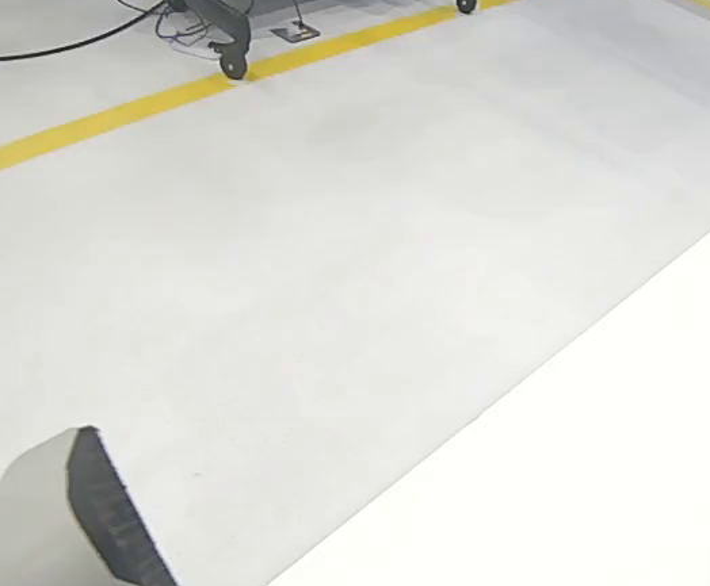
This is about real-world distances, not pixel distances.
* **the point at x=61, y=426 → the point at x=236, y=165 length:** 3 feet
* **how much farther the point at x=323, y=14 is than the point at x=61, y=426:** 4 feet
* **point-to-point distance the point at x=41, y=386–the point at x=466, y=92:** 5 feet
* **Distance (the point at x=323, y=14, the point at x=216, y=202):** 4 feet
